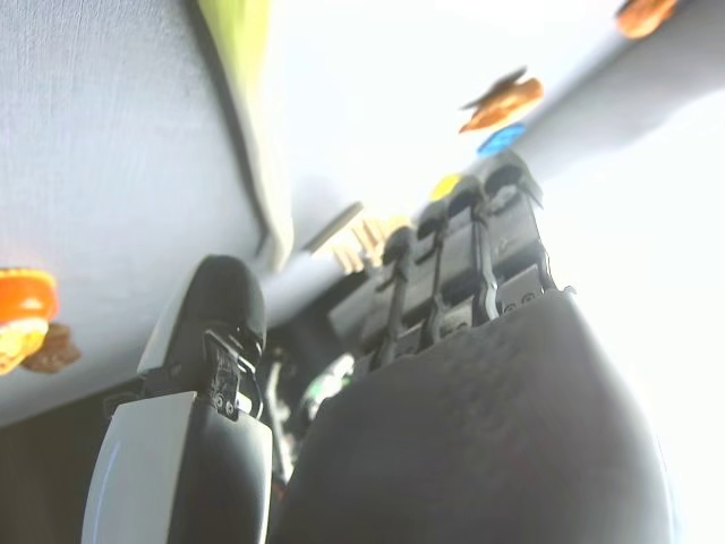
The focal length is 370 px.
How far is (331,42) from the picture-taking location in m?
0.18

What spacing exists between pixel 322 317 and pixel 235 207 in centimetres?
55.6

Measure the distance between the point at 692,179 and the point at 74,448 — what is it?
915mm

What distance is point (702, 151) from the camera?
0.36 meters

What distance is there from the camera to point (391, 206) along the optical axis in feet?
1.51

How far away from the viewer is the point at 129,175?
0.641 ft

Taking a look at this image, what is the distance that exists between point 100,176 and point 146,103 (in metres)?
0.05

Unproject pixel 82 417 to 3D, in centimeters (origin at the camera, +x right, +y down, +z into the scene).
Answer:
(-49.5, 22.2, 59.4)

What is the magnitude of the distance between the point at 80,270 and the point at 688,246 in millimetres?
591

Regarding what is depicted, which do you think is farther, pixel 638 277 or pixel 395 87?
pixel 638 277

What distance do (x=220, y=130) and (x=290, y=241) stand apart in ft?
0.52

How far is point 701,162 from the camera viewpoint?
36.8cm

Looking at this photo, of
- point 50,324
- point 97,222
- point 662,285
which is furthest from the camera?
point 662,285

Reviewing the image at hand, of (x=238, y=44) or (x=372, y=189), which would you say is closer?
(x=238, y=44)

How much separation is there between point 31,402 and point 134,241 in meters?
0.43

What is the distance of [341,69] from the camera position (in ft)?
0.66

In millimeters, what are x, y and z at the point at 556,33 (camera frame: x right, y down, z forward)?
(129, -186, 272)

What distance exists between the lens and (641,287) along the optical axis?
0.48m

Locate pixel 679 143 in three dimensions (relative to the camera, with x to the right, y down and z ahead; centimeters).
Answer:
(30.0, -14.1, 36.8)

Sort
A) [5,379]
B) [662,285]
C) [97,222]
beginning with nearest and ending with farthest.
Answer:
[97,222] → [5,379] → [662,285]

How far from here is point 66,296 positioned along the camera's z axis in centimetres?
28.0

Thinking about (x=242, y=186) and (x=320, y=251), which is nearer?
(x=242, y=186)

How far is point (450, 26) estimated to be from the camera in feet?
0.69
